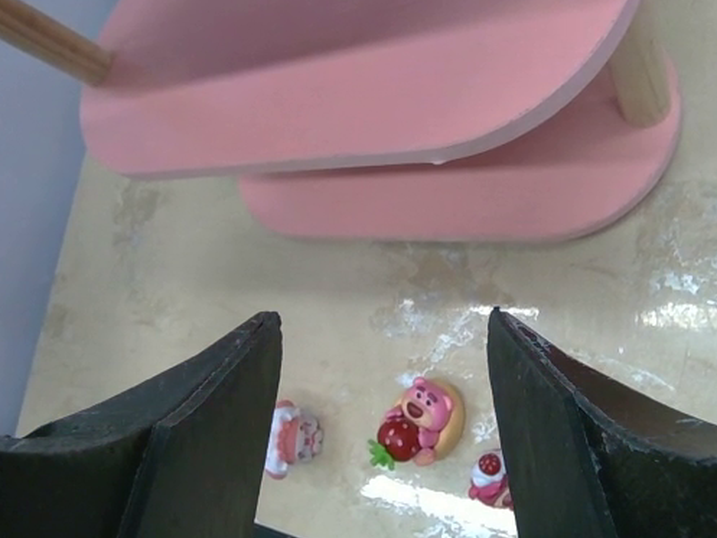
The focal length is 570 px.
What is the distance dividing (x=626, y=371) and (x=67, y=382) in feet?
2.06

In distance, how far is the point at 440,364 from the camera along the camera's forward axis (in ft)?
1.44

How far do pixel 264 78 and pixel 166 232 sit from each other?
37.4 centimetres

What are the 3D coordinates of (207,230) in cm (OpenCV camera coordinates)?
(-16.3, -4.2, 62.1)

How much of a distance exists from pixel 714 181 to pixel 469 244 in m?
0.18

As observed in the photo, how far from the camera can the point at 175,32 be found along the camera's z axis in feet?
1.27

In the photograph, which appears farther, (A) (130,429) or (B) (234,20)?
(B) (234,20)

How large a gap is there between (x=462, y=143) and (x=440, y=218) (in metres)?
0.19

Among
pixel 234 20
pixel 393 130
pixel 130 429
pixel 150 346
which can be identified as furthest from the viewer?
pixel 150 346

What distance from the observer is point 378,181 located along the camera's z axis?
0.47 m

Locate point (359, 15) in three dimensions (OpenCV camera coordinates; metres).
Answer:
(0.001, -0.134, 0.297)

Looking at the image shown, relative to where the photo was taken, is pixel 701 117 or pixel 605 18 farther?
pixel 701 117

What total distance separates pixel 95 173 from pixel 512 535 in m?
0.67

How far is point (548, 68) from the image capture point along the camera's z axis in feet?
0.76

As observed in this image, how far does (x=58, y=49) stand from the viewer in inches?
15.63

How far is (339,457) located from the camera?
0.47 m

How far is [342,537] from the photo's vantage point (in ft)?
1.49

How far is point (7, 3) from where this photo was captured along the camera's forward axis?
0.37 metres

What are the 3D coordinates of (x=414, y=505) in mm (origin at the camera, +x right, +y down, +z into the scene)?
(42, 177, 426)

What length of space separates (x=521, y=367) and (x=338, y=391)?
1.276 feet

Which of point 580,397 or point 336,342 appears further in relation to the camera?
point 336,342

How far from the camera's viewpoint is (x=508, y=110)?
237 mm

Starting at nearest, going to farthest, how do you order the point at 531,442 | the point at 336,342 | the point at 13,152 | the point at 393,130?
the point at 531,442 < the point at 393,130 < the point at 336,342 < the point at 13,152
